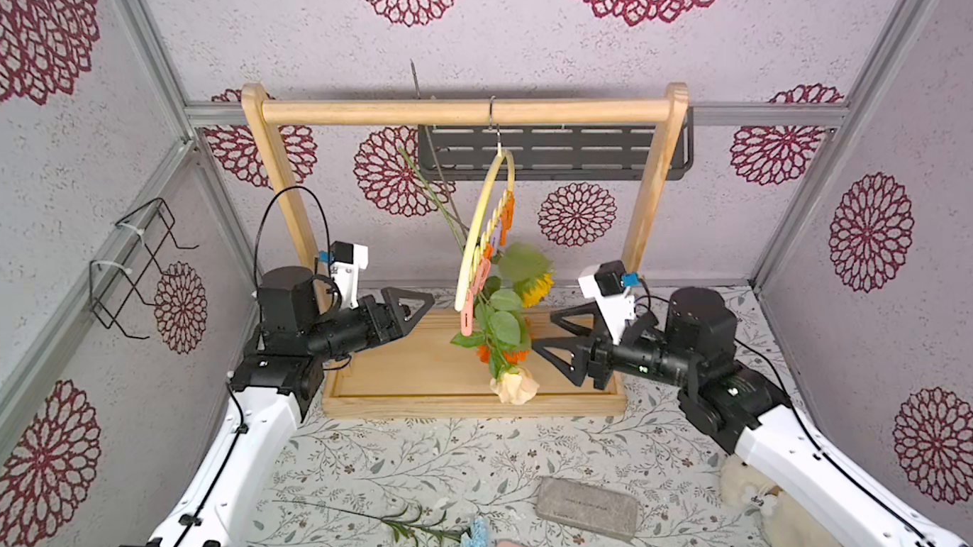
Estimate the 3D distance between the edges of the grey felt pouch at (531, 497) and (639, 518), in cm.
17.8
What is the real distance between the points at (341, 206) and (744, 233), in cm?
89.1
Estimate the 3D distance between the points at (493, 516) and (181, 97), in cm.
90.2
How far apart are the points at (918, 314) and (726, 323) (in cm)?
53.1
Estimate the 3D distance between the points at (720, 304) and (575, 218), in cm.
64.9
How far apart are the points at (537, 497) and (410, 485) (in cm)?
22.4
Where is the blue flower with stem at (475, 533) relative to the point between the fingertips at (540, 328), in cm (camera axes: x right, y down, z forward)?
-8.8, 31.7, 13.3
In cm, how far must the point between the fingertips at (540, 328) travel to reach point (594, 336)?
9.1
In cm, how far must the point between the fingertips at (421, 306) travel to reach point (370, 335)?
10.2
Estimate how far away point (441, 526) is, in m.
0.88
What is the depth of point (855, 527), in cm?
45.4
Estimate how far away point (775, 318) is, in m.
1.24
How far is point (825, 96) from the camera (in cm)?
94.5
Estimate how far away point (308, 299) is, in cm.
61.4
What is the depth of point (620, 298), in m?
0.59
